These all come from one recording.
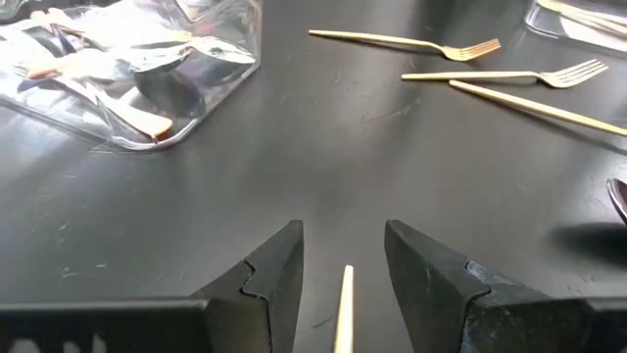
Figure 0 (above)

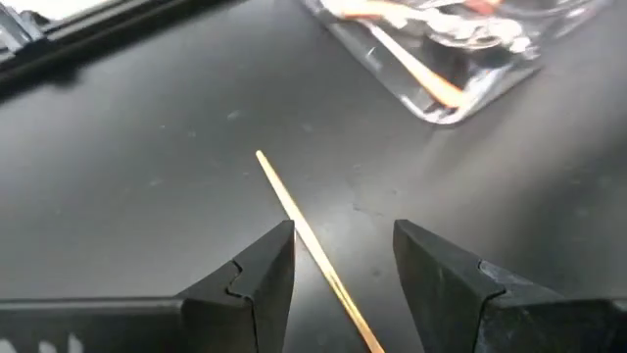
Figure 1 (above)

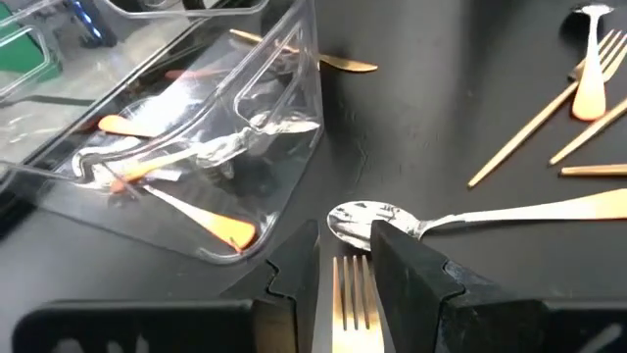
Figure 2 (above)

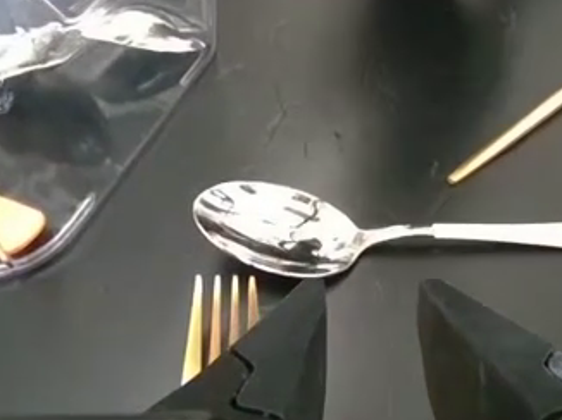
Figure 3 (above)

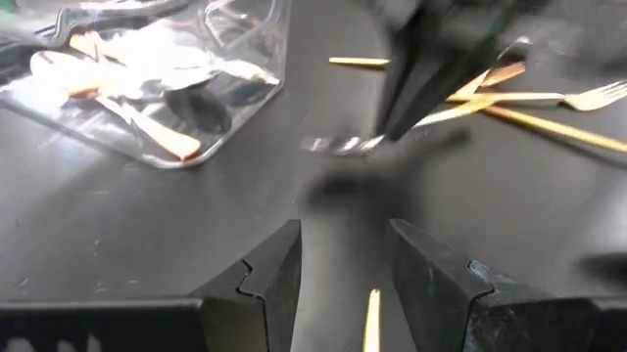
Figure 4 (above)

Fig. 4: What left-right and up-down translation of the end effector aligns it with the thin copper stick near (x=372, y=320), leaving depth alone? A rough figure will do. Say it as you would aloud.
two centimetres to the right; six centimetres down
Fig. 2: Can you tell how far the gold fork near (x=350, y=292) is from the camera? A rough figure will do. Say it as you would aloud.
sixteen centimetres
